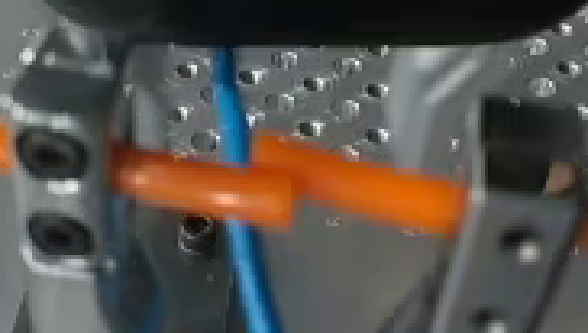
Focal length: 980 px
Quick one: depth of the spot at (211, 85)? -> Roughly 11.9 inches.
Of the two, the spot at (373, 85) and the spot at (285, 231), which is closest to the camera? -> The spot at (285, 231).
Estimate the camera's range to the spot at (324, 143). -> Roughly 11.4 inches.
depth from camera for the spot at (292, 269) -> Roughly 10.1 inches.
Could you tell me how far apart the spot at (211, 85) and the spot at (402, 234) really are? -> Roughly 3.0 inches.
